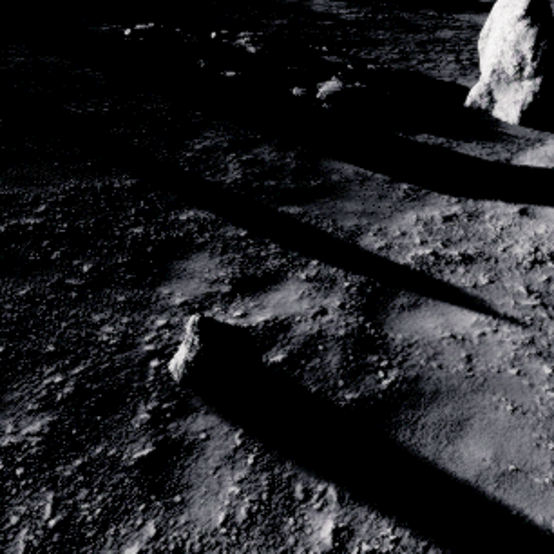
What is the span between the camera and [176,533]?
126 inches

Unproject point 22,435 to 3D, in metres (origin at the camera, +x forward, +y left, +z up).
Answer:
(3.59, 1.62, -1.00)

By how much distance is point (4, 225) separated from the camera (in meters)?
5.72

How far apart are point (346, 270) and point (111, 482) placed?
3.33 metres

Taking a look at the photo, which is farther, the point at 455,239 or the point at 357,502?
the point at 455,239

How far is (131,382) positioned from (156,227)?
251 cm

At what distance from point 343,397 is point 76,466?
188 cm

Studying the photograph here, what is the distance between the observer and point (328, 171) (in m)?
8.53

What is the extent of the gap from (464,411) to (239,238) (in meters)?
3.04

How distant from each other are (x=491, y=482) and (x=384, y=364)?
1.17 m

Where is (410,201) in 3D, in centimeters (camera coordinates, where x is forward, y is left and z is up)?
(793, -175, 102)

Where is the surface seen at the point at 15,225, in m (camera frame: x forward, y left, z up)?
(5.76, 2.72, 0.54)

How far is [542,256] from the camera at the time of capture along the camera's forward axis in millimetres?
6582

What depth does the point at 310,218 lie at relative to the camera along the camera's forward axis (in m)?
7.05

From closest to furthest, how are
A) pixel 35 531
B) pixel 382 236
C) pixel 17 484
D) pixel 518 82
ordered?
1. pixel 35 531
2. pixel 17 484
3. pixel 382 236
4. pixel 518 82

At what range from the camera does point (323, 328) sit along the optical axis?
499cm

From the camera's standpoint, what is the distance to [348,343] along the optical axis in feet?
15.9

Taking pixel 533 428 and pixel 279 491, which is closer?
pixel 279 491

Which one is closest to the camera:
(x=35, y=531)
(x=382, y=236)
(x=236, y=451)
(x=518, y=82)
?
(x=35, y=531)

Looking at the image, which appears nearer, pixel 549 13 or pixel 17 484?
pixel 17 484

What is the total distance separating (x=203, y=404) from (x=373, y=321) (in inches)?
71.4

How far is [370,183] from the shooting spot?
27.3ft

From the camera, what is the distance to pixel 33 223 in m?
5.86
